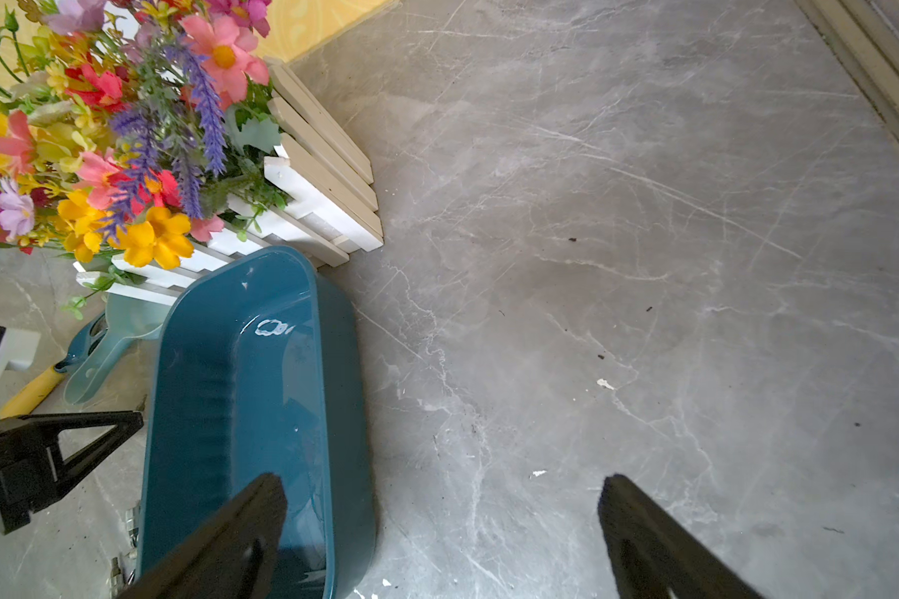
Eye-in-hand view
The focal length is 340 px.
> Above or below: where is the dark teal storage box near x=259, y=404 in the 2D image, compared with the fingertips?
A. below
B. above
B
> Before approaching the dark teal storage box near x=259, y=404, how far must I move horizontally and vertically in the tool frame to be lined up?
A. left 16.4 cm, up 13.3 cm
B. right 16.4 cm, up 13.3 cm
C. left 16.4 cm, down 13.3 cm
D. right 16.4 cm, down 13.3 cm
C
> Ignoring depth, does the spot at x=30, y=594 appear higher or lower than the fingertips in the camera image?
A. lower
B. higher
A
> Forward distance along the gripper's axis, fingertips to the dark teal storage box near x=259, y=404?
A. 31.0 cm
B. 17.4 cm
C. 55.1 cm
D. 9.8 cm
B
